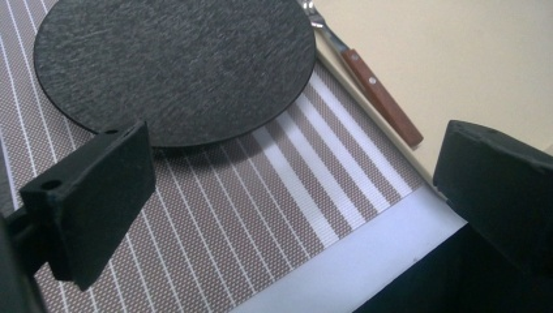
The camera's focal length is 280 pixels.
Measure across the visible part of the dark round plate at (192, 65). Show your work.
Real size ≈ 19.4 cm
Edges: (37, 73), (311, 73)
Apparent size = 311 - 37 = 274 px
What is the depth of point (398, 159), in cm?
21.6
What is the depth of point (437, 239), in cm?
19.0
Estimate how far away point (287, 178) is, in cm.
19.9
